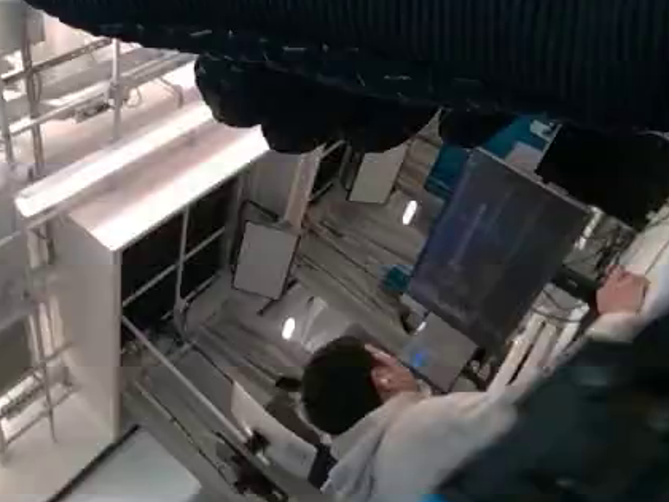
Tell me how far it is between the spot at pixel (330,2) and the spot at pixel (532,74). (in cm) No need to be exact.
About 2 cm apart.
Please tell me the depth of the spot at pixel (475,47) as seen from the camera. (in cm) No need to be exact.
That's 6 cm.
Estimate how far from the lens the spot at pixel (483,16) is. (in cm) No need to be exact.
The camera is 6 cm from the spot at pixel (483,16).
Find the depth of the spot at pixel (645,98). (in cm) No need to be exact.
Roughly 6 cm from the viewpoint.
Find the depth of the spot at pixel (532,74). (in cm) No need to be exact.
Depth: 6 cm.
What's the camera depth reading for the spot at pixel (330,2), in cm? No need to be exact.
The camera is 7 cm from the spot at pixel (330,2).
Guess how far the spot at pixel (394,26) is from the lens. (in cm) No need to be exact.
Close to 7 cm.
